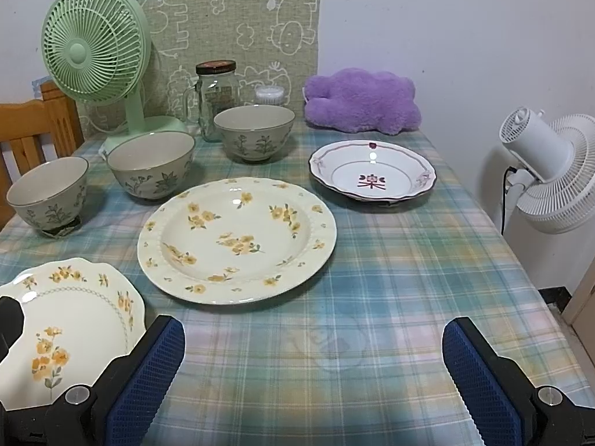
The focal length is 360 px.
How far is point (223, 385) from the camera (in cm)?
25.2
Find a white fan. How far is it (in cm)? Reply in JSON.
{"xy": [568, 177], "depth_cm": 59.0}
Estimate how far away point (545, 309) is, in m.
0.311
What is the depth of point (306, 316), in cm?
31.3
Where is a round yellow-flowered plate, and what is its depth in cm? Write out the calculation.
Position in the image: (229, 240)
Endpoints: (138, 253), (336, 228)
Span in the image = √((336 - 138)² + (253 - 228)²) = 200 px
Actual span ≈ 20.3 cm
Depth = focal length · actual span / span in the image = 360 · 20.3 / 200 = 36.5 cm
